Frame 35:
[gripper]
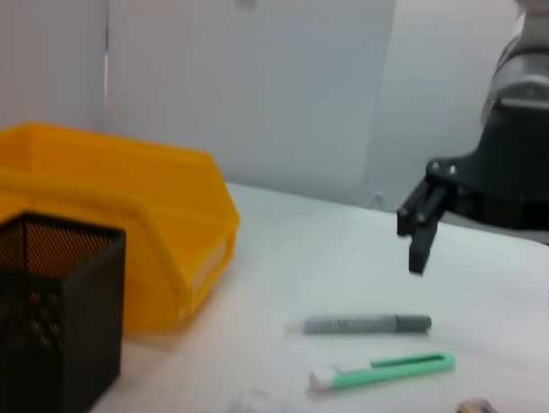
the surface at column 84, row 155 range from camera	513 mm.
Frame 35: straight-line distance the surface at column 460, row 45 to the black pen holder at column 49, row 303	2504 mm.
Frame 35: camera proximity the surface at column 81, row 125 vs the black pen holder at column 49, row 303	The black pen holder at column 49, row 303.
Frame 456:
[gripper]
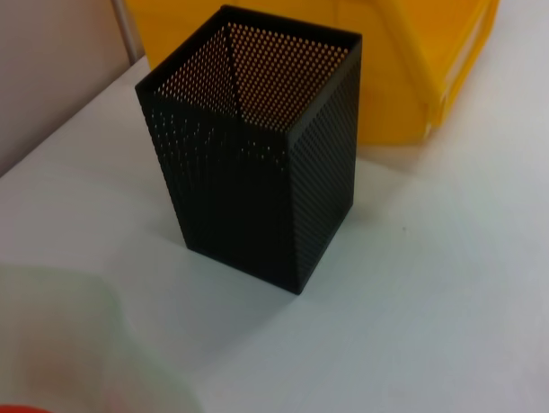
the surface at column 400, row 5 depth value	260 mm.
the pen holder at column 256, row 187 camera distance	230 mm.
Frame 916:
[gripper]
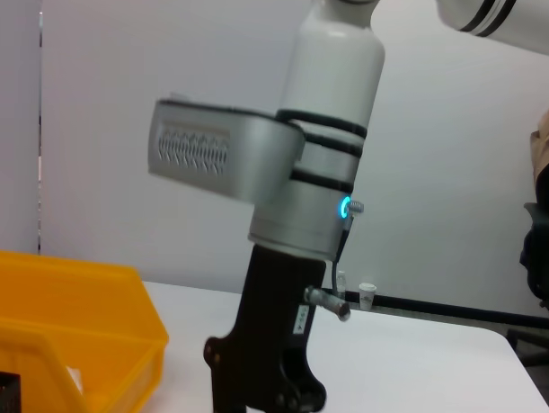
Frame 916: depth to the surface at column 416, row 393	544 mm.
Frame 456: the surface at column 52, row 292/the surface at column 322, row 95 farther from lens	The surface at column 52, row 292.
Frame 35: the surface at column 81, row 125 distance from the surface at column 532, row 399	636 mm.
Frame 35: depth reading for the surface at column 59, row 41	641 mm.
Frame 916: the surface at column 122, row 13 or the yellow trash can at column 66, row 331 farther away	The surface at column 122, row 13.
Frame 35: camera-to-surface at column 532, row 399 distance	411 mm.
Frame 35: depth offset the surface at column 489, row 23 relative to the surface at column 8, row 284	2129 mm.
